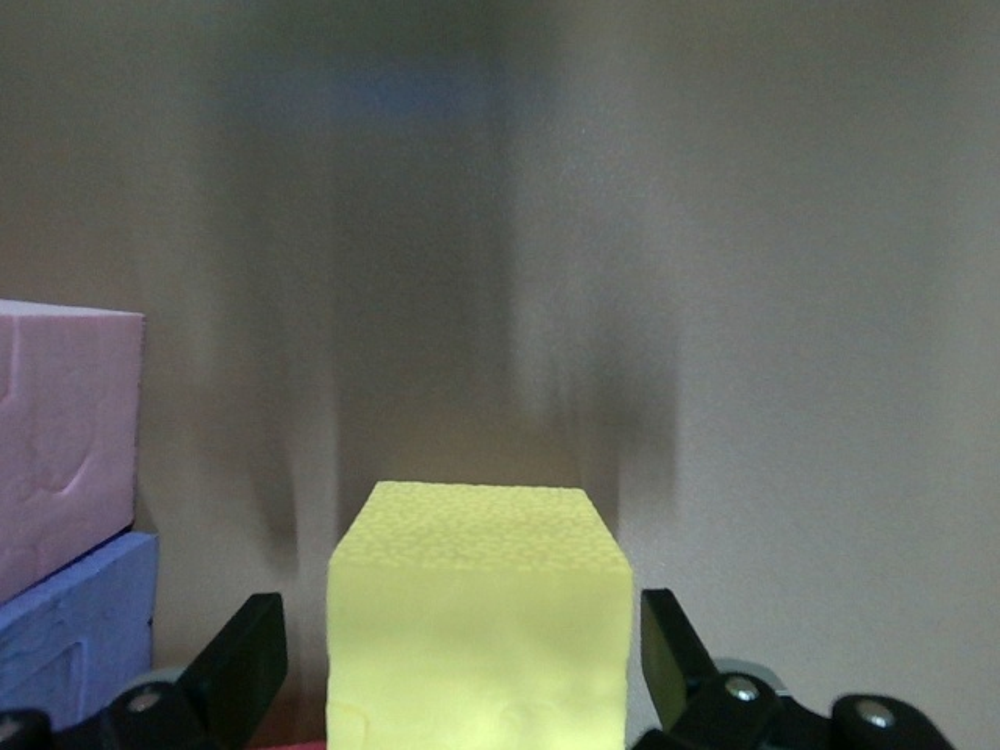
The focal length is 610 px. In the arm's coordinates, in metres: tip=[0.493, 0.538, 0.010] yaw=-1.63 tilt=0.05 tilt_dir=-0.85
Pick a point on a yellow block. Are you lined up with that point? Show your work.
Yellow block: pixel (480, 600)
Spot straight below the gripper: (463, 597)
Error right in the picture ≈ 0.004 m
Error up in the picture ≈ 0.019 m
Picture right, in the arm's axes = (cos(yaw), sin(yaw)) = (cos(-1.63), sin(-1.63)) = (-0.059, -0.998)
Picture up, in the arm's axes = (-sin(yaw), cos(yaw)) = (0.998, -0.059)
Move = error right * picture right + error up * picture up = 0.004 * (-0.059, -0.998) + 0.019 * (0.998, -0.059) = (0.019, -0.005) m
Goal = tip + move = (0.493, 0.538) + (0.019, -0.005) = (0.512, 0.533) m
Distance to move = sqrt(0.019^2 + (-0.005)^2) = 0.01965 m
Lined up (within 0.02 m)? 0.01965 < 0.02, so yes
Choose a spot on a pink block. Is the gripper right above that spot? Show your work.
Pink block: pixel (71, 360)
Spot straight below the gripper: (463, 597)
Error right in the picture ≈ -0.089 m
Error up in the picture ≈ 0.067 m
Picture right, in the arm's axes = (cos(yaw), sin(yaw)) = (cos(-1.63), sin(-1.63)) = (-0.059, -0.998)
Picture up, in the arm's axes = (-sin(yaw), cos(yaw)) = (0.998, -0.059)
Move = error right * picture right + error up * picture up = -0.089 * (-0.059, -0.998) + 0.067 * (0.998, -0.059) = (0.072, 0.085) m
Goal = tip + move = (0.493, 0.538) + (0.072, 0.085) = (0.565, 0.623) m
Distance to move = sqrt(0.072^2 + 0.085^2) = 0.111 m
Lined up (within 0.02 m)? 0.111 >= 0.02, so no
